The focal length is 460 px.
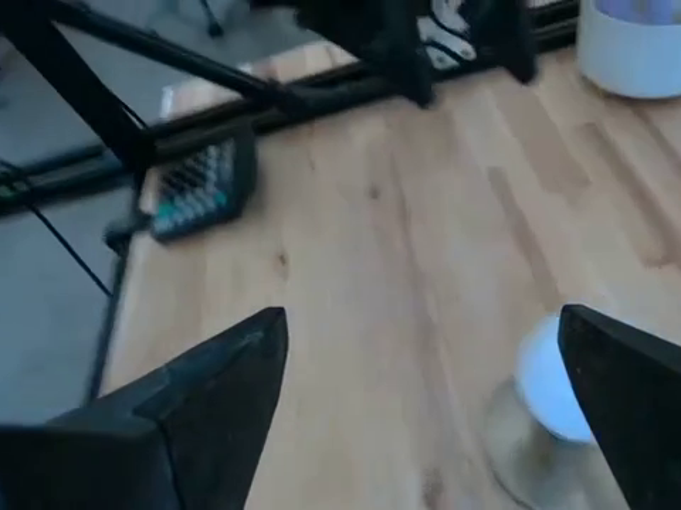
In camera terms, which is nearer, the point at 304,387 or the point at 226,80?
the point at 304,387

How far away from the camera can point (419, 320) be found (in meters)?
0.392

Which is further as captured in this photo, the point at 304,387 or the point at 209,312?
the point at 209,312

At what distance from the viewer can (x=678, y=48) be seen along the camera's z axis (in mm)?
398

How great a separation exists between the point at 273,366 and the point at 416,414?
0.278m

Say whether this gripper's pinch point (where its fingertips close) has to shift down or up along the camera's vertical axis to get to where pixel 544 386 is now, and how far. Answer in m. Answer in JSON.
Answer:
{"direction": "down", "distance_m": 0.042}

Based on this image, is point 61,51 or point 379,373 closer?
point 379,373

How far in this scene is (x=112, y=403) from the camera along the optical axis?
67mm

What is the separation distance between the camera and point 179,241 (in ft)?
1.784

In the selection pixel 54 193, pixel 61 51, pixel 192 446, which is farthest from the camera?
pixel 54 193

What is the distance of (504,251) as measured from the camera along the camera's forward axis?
0.404 meters

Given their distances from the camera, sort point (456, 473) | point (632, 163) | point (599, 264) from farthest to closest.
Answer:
point (632, 163) > point (599, 264) > point (456, 473)

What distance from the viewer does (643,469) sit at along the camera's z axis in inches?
2.97

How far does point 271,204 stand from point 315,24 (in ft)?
1.023

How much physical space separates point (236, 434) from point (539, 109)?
1.695 feet

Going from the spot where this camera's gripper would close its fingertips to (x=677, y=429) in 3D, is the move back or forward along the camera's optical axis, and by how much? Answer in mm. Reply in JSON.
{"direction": "back", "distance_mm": 41}

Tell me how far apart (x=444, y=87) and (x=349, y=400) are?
0.403 metres

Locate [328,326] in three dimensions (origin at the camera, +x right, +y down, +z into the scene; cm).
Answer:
(-1.0, 6.4, 41.7)

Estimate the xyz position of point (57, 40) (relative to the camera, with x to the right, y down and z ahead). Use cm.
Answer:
(-30.3, -23.2, 52.4)

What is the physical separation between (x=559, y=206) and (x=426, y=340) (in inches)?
7.14

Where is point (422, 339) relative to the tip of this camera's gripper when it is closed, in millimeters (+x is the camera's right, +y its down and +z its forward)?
(48, 52, 274)

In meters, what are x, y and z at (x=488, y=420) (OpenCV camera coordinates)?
(0.109, 0.122, 0.329)

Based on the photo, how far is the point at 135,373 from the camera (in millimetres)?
451

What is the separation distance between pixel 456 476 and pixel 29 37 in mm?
591

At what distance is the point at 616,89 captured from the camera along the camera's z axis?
0.454 m

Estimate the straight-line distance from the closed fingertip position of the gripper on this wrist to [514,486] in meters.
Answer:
0.256

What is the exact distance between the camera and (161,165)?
2.033 feet
